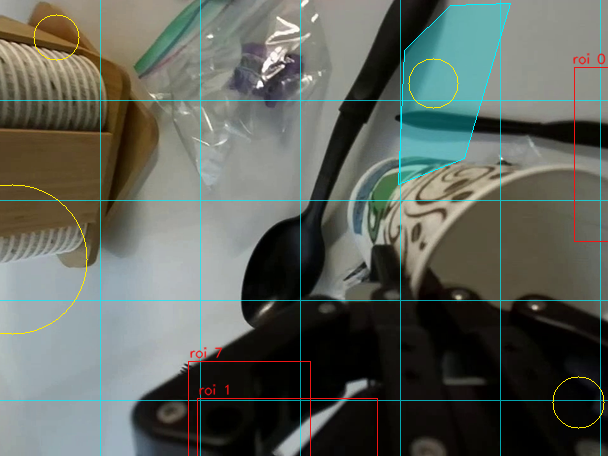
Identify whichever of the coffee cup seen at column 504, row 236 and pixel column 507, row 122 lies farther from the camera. Pixel column 507, row 122.
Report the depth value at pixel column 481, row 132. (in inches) About 13 inches.
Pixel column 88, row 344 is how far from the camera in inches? About 22 inches.
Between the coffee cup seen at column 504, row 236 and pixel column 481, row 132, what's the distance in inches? About 6 inches.
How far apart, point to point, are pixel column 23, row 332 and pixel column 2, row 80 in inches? About 16 inches.
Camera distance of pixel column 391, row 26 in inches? About 13 inches.
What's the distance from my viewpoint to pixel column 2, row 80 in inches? About 14 inches.
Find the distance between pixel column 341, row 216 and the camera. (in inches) About 15 inches.
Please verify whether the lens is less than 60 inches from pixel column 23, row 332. Yep.
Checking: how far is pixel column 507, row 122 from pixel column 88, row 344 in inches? About 20 inches.
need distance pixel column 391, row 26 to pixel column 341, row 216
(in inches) About 6 inches.
